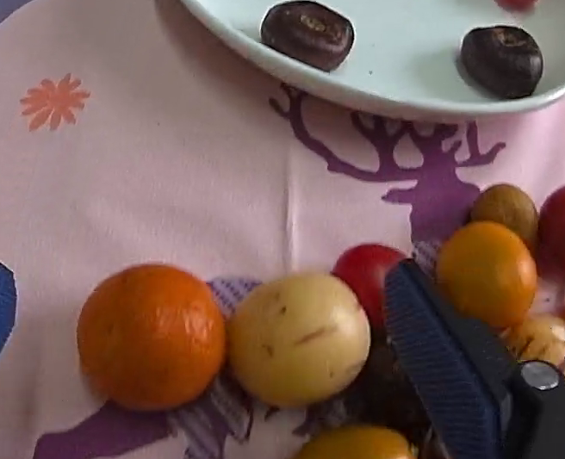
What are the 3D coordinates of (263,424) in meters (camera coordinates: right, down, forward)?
(-0.004, 0.064, 0.166)

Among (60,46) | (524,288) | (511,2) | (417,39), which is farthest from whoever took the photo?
(511,2)

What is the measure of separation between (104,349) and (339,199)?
11.0cm

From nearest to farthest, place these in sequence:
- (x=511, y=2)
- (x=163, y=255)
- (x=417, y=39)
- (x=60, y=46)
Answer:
(x=163, y=255), (x=60, y=46), (x=417, y=39), (x=511, y=2)

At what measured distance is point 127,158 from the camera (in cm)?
20.6

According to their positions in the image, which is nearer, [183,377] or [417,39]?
[183,377]

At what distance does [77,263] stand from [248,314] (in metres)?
0.072

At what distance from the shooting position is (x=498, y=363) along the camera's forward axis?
8.6cm

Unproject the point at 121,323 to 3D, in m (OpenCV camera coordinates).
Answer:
(-0.043, 0.027, 0.139)

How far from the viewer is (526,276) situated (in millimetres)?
169

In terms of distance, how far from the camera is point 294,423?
167mm

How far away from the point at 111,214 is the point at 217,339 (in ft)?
0.244

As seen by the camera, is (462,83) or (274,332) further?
(462,83)

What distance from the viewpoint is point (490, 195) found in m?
0.196

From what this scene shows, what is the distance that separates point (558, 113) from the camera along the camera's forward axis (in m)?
0.252

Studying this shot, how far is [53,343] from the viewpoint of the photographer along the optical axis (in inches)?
6.60

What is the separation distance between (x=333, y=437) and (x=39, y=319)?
0.348 feet

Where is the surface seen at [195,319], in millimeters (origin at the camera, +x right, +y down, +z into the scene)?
(-23, 25, 145)

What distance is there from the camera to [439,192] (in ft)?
0.713

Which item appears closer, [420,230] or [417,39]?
[420,230]

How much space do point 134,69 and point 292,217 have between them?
10.3 centimetres

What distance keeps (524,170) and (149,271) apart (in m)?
0.174

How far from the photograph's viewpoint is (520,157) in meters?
0.231
